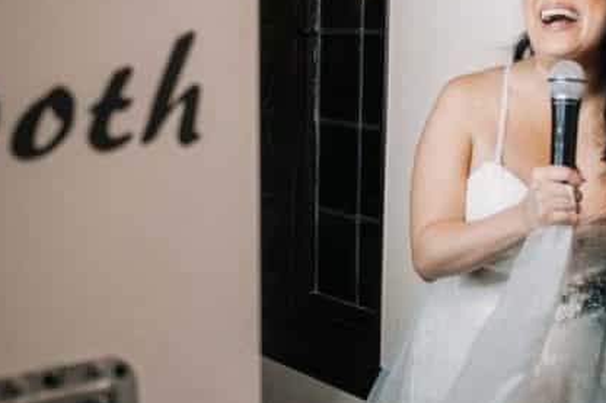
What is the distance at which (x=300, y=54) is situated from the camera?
3564mm

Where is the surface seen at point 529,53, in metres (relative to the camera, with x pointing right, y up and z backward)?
(0.68, 0.45, -2.30)

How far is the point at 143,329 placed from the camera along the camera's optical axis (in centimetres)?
83

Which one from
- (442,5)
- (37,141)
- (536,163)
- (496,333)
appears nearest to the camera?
(37,141)

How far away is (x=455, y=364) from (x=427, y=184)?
0.48 metres

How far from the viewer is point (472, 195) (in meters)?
2.05

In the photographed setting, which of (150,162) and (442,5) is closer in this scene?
(150,162)

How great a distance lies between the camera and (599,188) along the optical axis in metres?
2.03

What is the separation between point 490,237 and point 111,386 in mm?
1216

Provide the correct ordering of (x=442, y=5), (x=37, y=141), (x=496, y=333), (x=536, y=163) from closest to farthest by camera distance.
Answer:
(x=37, y=141), (x=496, y=333), (x=536, y=163), (x=442, y=5)

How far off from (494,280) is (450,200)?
0.25 m

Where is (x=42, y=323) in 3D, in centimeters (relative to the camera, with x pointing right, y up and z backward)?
(-23, -11, -78)

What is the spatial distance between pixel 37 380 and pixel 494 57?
85.1 inches

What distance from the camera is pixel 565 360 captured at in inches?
73.8

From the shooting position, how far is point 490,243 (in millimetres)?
1852

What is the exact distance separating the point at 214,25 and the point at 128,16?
9 cm

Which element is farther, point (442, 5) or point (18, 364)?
point (442, 5)

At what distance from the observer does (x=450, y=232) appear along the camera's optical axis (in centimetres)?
196

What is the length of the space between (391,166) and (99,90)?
245 centimetres

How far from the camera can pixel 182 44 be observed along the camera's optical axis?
0.81 metres

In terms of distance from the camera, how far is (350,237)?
11.7 ft

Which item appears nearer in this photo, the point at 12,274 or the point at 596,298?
the point at 12,274

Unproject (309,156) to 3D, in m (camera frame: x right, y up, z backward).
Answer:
(0.04, 0.21, -3.65)
